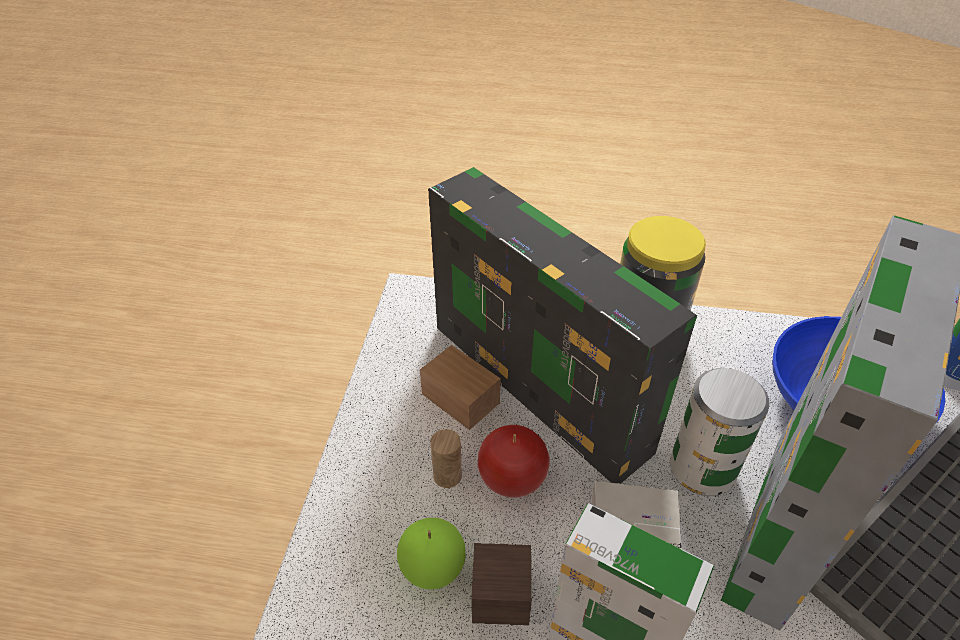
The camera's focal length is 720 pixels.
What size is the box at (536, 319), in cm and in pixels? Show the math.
True size ~ 29.5 cm
Opposite edges: (432, 250), (668, 408)
Apparent size = sqrt((668 - 432)**2 + (408 - 250)**2) = 284 px
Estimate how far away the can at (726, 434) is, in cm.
61.3
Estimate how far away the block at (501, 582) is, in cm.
59.2
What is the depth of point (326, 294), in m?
1.942
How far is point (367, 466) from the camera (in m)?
0.727
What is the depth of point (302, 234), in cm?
212.4
